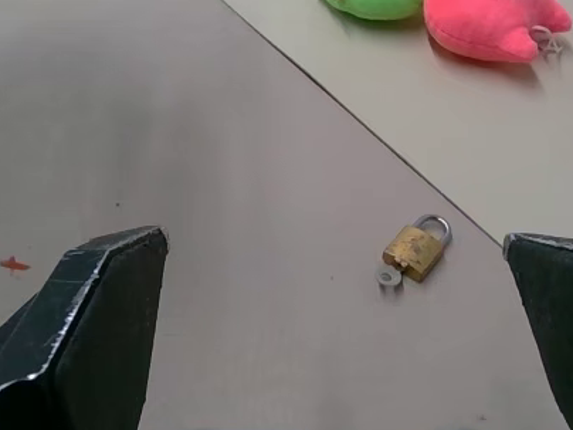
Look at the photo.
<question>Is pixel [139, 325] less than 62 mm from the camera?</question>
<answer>no</answer>
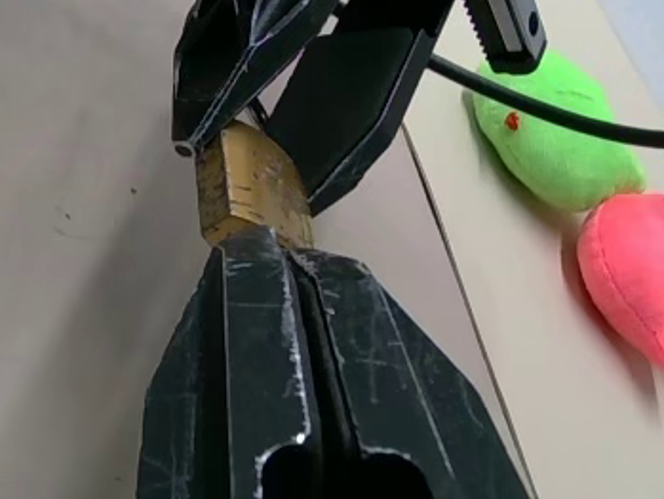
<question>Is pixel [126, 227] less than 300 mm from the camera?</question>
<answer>yes</answer>
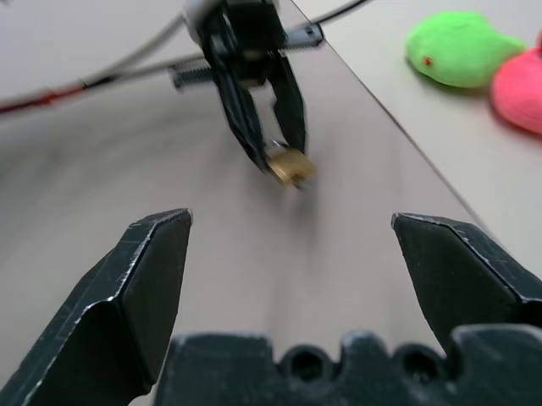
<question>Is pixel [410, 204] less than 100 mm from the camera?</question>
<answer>no</answer>
